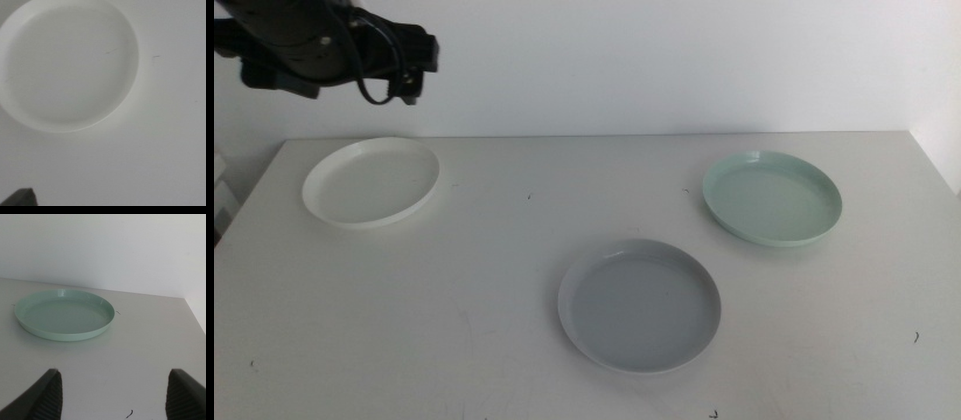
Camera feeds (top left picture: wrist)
[request] For a two-finger grasp, how wide is the white bowl seen at column 63, row 57?
1. 12.7 centimeters 2. 27.2 centimeters 3. 18.6 centimeters 4. 39.9 centimeters
[reply] 3
[request] Find the distance between the white bowl seen at column 63, row 57 and the camera.
1. 44.5 centimeters 2. 91.2 centimeters
[reply] 1
